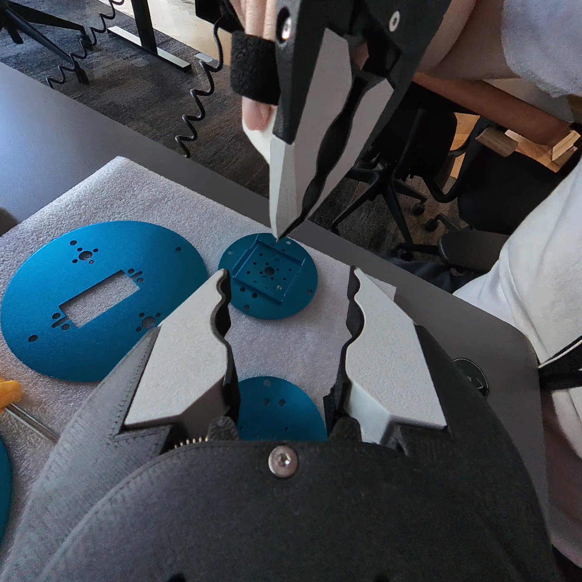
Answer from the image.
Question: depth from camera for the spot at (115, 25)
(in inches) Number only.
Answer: 64.3

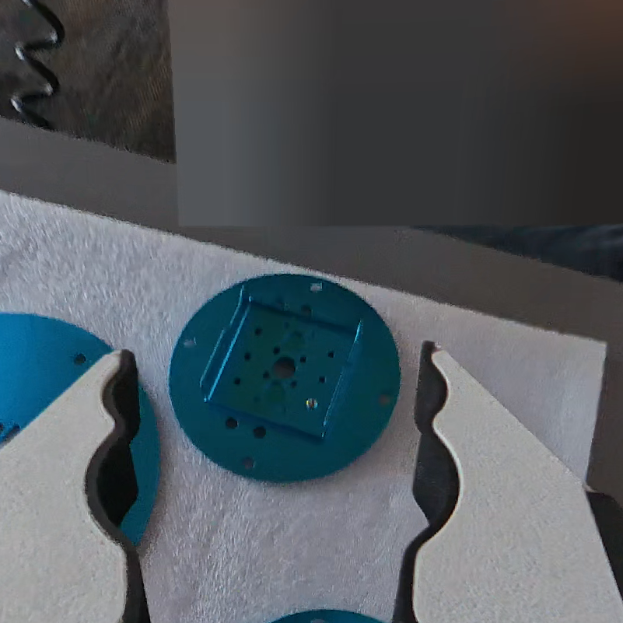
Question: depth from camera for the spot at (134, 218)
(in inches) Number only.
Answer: 10.2

